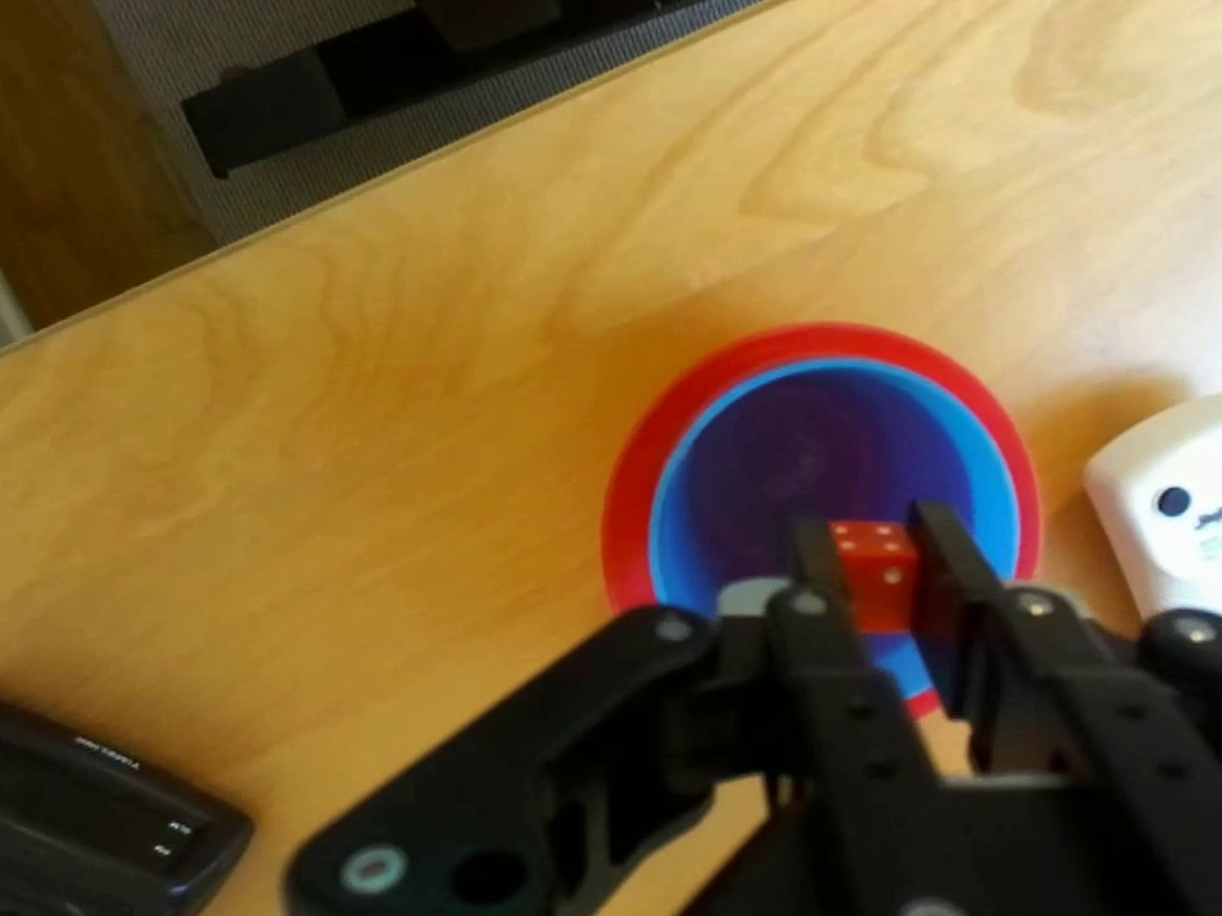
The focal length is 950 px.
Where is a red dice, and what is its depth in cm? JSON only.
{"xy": [879, 571], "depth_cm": 15.9}
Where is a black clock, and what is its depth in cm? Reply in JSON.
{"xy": [58, 819], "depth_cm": 27.6}
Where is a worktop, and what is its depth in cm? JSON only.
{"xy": [439, 385], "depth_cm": 28.9}
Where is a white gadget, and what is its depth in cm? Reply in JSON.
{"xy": [1213, 521], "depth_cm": 26.5}
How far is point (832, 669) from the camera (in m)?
0.108
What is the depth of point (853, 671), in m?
0.105
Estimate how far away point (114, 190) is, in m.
1.019
